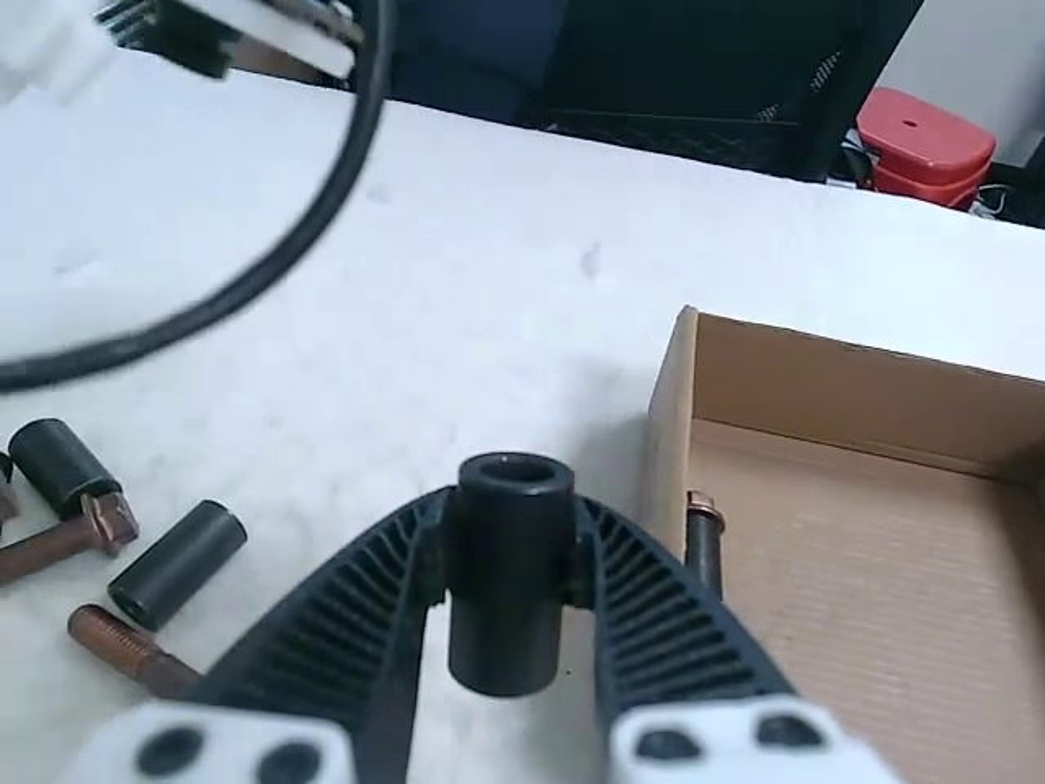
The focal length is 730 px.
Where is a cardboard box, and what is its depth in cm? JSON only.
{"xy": [849, 539], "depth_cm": 24.0}
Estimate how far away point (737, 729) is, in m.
0.075
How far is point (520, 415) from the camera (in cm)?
26.0
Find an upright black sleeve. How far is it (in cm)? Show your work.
Location: (511, 572)
Endpoints: (449, 574), (573, 574)
Size in pixels = 573 - 449 = 124 px
True size ~ 2.1 cm
Distance = focal length * true size / size in pixels = 730 * 2.1 / 124 = 12.4 cm
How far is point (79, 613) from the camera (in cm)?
18.8
